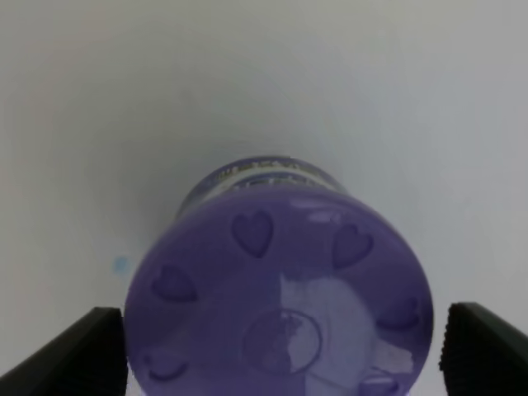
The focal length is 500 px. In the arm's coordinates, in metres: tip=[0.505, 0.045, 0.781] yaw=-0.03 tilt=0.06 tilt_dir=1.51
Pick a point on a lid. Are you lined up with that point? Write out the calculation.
Lid: at (280, 355)
Going straight down, the gripper lands at: (281, 323)
Error right in the picture ≈ -0.001 m
Error up in the picture ≈ 0.000 m
Picture right, in the arm's axes = (cos(yaw), sin(yaw)) = (cos(-0.03), sin(-0.03)) = (1.000, -0.030)
Picture up, in the arm's axes = (-sin(yaw), cos(yaw)) = (0.030, 1.000)
Move = error right * picture right + error up * picture up = -0.001 * (1.000, -0.030) + 0.000 * (0.030, 1.000) = (-0.001, 0.000) m
Goal = tip + move = (0.505, 0.045) + (-0.001, 0.000) = (0.504, 0.045) m
Length of the move = sqrt((-0.001)^2 + 0.000^2) = 0.001 m
Lined up (within 0.02 m)? 0.001 < 0.02, so yes
